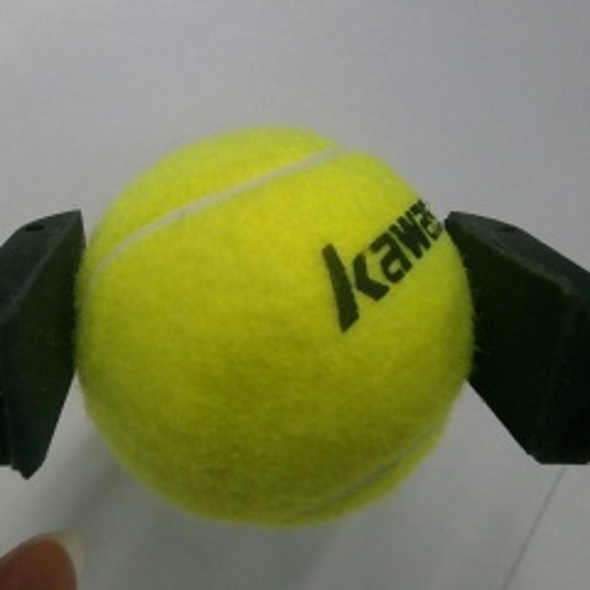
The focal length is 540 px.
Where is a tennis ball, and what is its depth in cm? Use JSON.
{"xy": [274, 296], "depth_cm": 7.5}
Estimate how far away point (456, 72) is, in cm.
21.8
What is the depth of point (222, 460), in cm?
8.1
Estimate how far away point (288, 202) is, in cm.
8.1
